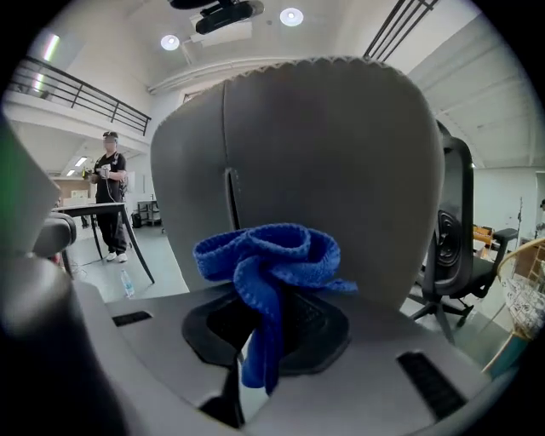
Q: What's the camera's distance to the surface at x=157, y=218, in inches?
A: 124.4 in, roughly.
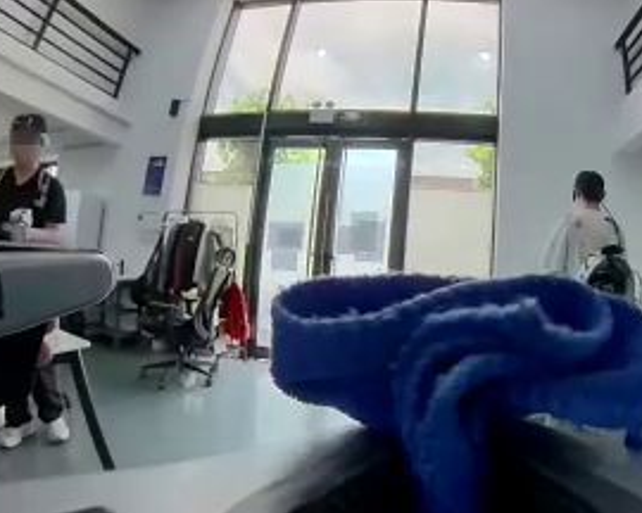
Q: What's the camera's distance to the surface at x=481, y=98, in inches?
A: 130.3 in, roughly.
